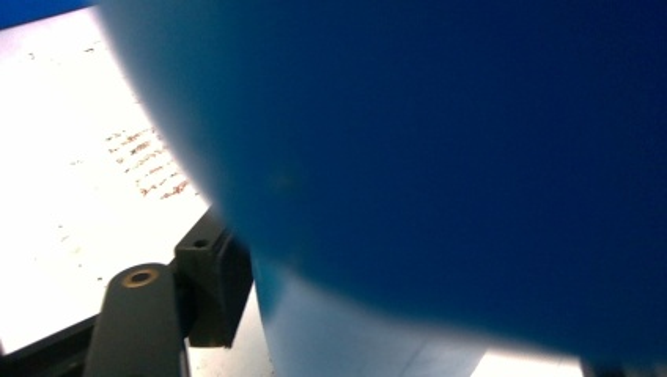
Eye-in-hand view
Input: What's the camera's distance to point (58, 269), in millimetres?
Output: 159 mm.
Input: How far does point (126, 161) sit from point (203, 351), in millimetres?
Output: 127 mm.
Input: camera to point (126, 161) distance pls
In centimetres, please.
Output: 20.4 cm.
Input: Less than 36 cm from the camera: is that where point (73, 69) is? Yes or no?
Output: Yes.
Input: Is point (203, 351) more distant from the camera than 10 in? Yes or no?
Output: No.
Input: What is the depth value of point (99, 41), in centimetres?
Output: 28.8 cm.
